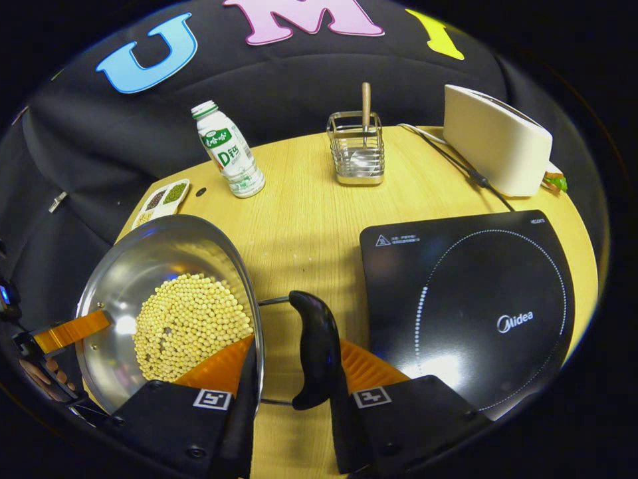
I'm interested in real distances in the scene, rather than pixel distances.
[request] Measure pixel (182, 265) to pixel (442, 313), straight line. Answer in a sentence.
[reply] The real-world distance between pixel (182, 265) and pixel (442, 313) is approximately 0.280m.
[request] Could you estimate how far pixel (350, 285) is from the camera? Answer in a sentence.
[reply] The distance from the camera to pixel (350, 285) is 0.228m.
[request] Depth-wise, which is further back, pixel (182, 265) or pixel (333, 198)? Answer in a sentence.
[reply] When pixel (182, 265) and pixel (333, 198) are compared by camera distance, the farther is pixel (333, 198).
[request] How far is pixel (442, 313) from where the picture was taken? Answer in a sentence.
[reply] The range from the camera to pixel (442, 313) is 0.146m.
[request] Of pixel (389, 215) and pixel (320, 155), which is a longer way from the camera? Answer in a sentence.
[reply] From the camera's viewpoint, the farther of pixel (389, 215) and pixel (320, 155) is pixel (320, 155).
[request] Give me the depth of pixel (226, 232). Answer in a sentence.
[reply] From the viewpoint of this photo, pixel (226, 232) is 0.311m away.
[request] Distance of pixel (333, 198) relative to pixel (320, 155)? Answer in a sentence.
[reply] The distance separating pixel (320, 155) and pixel (333, 198) is roughly 0.137m.
